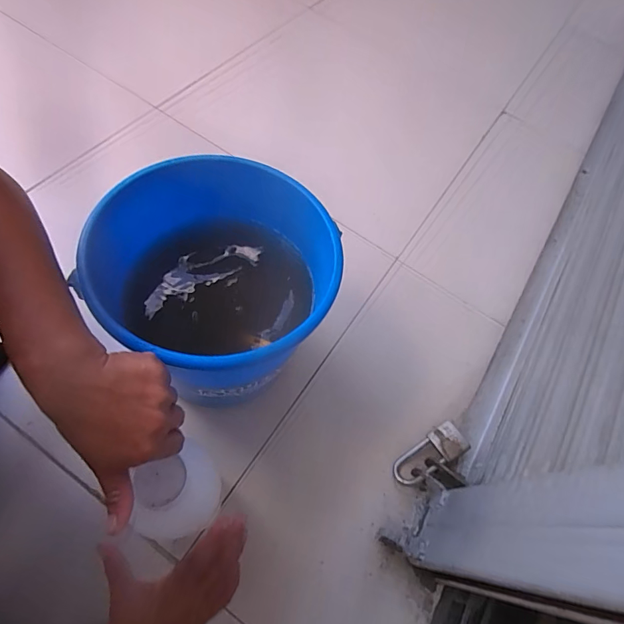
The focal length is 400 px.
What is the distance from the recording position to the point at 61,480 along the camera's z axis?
1.668 feet

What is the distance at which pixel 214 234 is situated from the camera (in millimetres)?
542

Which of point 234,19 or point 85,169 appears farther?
point 234,19

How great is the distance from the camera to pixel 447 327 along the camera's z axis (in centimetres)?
73.0

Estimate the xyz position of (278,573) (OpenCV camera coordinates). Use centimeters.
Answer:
(-4.4, 33.5, 51.0)

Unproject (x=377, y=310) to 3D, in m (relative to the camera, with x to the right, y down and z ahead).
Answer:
(0.119, -0.002, 0.738)

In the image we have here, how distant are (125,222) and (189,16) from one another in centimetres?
108.9

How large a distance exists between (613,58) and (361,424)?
1.483m

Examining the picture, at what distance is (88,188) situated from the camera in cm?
84.4

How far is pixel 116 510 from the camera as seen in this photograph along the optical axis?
0.890ft

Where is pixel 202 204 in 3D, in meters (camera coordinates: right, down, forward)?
(-0.143, -0.140, 0.520)

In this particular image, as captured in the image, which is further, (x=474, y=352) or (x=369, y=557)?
(x=474, y=352)

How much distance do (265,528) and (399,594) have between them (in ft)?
0.620

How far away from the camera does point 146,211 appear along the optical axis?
1.691 ft

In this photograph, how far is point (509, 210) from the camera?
111.9 cm

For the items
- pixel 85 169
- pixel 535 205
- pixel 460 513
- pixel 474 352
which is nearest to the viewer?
pixel 460 513

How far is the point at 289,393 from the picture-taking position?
0.625m

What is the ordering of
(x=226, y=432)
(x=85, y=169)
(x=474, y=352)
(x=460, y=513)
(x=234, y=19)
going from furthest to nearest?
(x=234, y=19) → (x=85, y=169) → (x=474, y=352) → (x=226, y=432) → (x=460, y=513)

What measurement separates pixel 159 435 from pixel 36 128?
97.0cm

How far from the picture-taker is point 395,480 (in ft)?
1.908

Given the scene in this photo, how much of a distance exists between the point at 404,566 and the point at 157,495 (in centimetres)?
37.3

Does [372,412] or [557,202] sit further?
[557,202]
